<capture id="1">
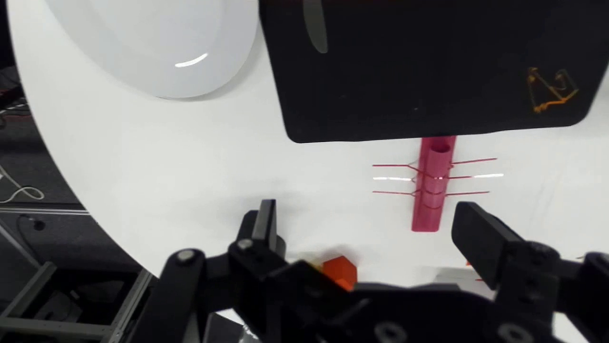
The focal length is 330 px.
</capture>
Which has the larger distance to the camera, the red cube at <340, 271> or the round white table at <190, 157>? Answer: The red cube
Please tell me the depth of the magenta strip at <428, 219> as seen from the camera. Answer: 50.2 cm
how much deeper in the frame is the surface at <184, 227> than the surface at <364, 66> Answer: 25.3 cm
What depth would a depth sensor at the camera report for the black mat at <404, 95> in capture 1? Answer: 40.2 cm
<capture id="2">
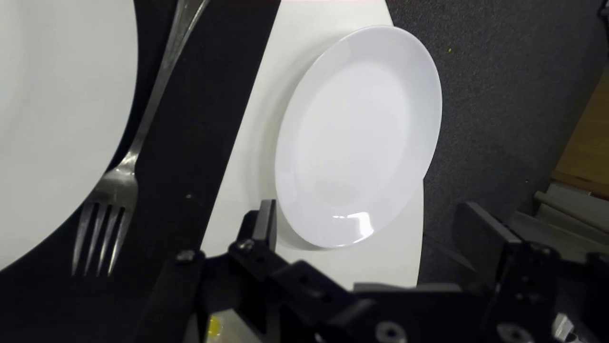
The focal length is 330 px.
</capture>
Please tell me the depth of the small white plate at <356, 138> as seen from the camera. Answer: 29.3 cm
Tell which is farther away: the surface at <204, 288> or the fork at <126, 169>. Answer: The fork at <126, 169>
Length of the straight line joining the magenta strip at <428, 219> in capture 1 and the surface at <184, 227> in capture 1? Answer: 44.9 cm
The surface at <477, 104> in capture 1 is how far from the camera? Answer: 39.8 cm
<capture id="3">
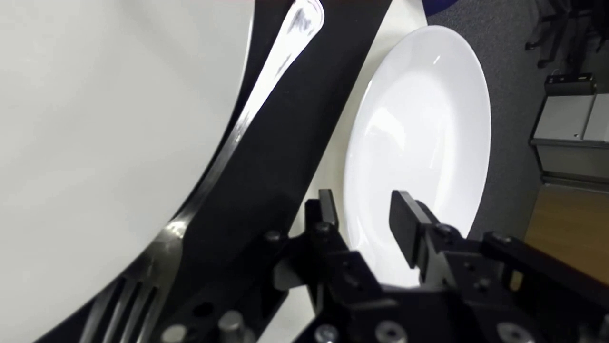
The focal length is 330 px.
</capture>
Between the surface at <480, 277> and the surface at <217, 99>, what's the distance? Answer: 10.0 cm
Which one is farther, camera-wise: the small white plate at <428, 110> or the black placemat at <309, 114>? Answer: The small white plate
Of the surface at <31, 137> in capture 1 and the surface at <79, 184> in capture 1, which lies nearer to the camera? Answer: The surface at <79, 184> in capture 1
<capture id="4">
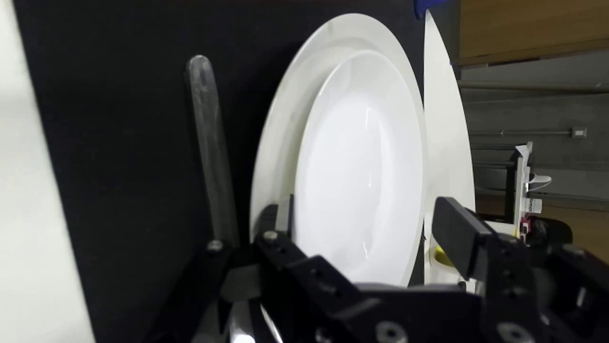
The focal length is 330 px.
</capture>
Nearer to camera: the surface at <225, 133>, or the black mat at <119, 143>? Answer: The black mat at <119, 143>
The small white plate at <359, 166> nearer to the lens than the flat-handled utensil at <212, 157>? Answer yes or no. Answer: No
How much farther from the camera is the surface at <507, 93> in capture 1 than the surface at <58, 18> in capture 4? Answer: 27.8 cm
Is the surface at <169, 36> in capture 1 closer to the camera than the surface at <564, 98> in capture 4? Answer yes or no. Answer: Yes
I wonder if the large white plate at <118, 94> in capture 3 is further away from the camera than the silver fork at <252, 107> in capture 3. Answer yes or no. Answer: No
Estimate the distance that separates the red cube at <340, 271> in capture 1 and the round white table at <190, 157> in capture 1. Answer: 33.9 cm
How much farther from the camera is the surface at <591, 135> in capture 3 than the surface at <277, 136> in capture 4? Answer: 232.0 cm
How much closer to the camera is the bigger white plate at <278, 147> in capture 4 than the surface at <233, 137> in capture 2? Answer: 5.5 cm
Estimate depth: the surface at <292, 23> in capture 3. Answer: 15.6 cm
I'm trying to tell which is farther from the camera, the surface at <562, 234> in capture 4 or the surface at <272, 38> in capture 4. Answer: The surface at <562, 234> in capture 4
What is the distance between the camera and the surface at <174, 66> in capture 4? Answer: 13.9 cm
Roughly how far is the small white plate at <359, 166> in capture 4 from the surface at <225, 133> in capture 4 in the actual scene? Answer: 13.3 cm
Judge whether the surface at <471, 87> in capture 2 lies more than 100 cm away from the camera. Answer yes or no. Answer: Yes
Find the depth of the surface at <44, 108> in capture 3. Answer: 9.7 cm
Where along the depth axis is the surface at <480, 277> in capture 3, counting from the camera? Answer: 9.0 cm
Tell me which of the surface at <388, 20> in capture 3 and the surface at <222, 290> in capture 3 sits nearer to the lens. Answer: The surface at <222, 290> in capture 3
